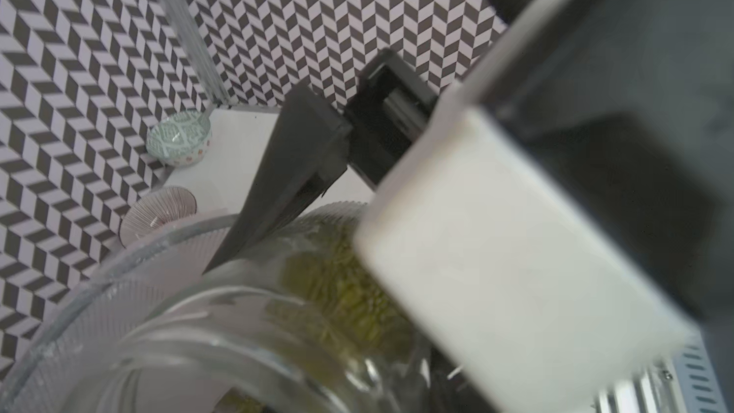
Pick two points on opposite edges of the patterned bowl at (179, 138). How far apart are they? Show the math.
True size ≈ 8.9 cm
Opposite edges: (174, 114), (184, 166)
Apparent size = √((184 - 174)² + (166 - 114)²) = 53 px
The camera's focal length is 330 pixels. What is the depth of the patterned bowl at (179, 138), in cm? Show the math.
Distance from the camera = focal length × true size / apparent size = 330 × 8.9 / 53 = 55.4 cm
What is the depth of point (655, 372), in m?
0.36
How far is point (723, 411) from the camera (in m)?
0.34
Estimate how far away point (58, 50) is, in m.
0.42
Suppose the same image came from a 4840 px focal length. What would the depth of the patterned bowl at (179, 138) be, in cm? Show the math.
Distance from the camera = focal length × true size / apparent size = 4840 × 8.9 / 53 = 812.8 cm
